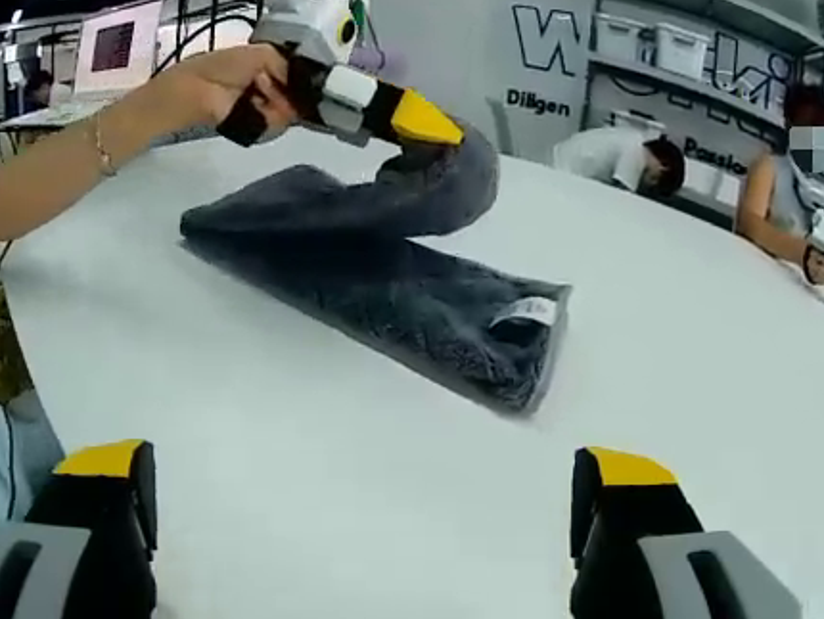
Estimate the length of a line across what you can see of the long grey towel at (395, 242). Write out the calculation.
Actual span ≈ 15.6 cm
Edges: (348, 332), (445, 147)
Apparent span = √((445 − 348)² + (332 − 147)²) = 209 px
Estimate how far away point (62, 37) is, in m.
4.319
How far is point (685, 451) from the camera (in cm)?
19.0
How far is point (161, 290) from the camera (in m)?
0.331
